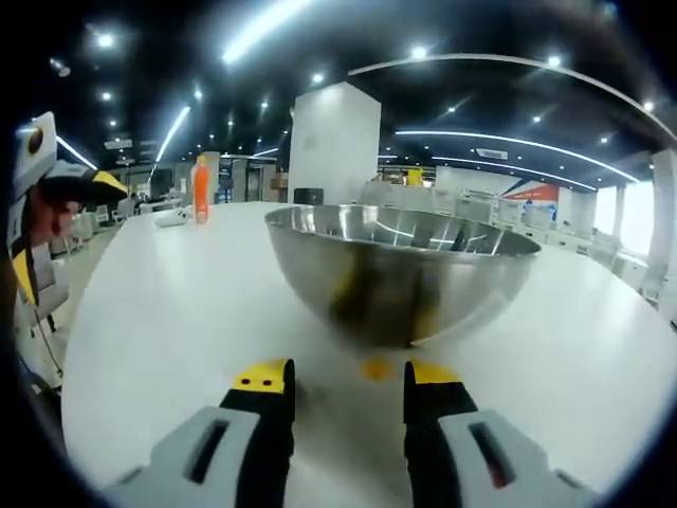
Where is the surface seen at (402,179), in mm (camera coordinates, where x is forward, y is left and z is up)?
(2476, -635, 895)

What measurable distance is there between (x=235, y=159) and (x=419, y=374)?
6905mm

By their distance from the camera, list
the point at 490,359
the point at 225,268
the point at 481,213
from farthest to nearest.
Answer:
the point at 481,213
the point at 225,268
the point at 490,359

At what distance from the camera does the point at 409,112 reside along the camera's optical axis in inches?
148.73

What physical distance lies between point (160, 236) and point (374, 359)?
620mm

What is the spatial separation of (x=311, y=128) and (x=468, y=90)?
265.7 cm

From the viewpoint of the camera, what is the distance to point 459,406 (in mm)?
57

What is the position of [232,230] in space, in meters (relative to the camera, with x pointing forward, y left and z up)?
(0.548, 0.316, 0.069)

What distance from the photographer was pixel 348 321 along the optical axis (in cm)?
10.0

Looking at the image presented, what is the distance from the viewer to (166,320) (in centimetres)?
15.1

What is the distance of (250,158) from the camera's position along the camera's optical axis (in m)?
5.352

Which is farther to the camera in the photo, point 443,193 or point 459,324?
point 443,193

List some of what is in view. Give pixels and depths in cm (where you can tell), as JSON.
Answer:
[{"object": "bowl", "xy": [402, 271], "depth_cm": 7.6}, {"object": "table", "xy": [160, 318]}]

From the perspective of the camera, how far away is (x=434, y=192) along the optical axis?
214.5cm

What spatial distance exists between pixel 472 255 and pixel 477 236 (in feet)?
0.414

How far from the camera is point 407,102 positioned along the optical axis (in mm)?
3355

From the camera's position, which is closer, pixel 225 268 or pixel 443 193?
pixel 225 268

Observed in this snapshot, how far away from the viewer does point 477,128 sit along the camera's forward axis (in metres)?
3.758
